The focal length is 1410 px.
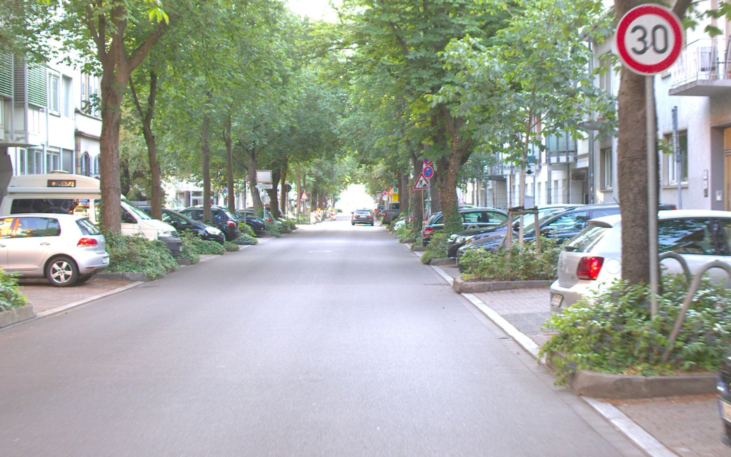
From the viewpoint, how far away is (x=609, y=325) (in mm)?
12032

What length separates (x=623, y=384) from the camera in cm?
1126

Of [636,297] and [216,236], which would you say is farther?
[216,236]

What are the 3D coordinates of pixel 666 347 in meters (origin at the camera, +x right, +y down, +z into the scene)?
(2.47, 0.97, 11.60)

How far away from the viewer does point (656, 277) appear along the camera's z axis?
12643mm

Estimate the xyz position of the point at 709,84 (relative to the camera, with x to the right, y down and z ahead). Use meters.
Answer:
(7.69, -3.19, 31.59)

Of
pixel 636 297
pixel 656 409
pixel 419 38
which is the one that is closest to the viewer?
pixel 656 409

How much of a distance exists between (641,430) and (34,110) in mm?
36176

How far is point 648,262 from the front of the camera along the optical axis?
12.6m

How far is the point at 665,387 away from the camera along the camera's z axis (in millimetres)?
11130

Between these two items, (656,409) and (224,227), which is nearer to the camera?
(656,409)

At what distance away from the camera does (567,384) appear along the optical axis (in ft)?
40.8

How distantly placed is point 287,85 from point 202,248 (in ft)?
38.2

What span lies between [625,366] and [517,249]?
13.8 metres

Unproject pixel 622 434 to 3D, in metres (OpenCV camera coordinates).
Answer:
(1.77, 1.42, 9.76)

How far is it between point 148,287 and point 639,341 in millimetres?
17385

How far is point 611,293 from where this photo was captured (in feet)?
46.5

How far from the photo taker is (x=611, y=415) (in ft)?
35.1

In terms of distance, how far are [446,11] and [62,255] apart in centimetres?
1399

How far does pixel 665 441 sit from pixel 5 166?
131 ft

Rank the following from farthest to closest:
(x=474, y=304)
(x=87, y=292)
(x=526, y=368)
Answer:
(x=87, y=292), (x=474, y=304), (x=526, y=368)

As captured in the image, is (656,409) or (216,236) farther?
(216,236)

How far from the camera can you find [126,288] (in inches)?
1119
